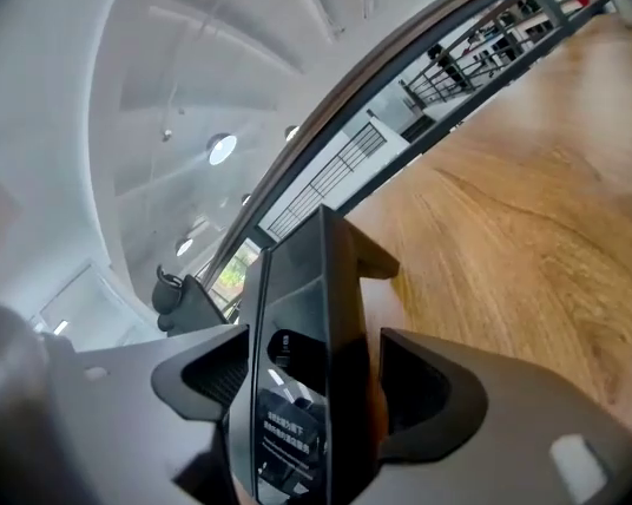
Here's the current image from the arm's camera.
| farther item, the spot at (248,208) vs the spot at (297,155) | The spot at (248,208) |
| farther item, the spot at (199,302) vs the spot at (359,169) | The spot at (359,169) |
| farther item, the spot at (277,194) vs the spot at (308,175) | The spot at (308,175) |
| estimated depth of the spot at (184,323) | 0.735 metres |
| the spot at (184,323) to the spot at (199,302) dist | 0.219 metres |
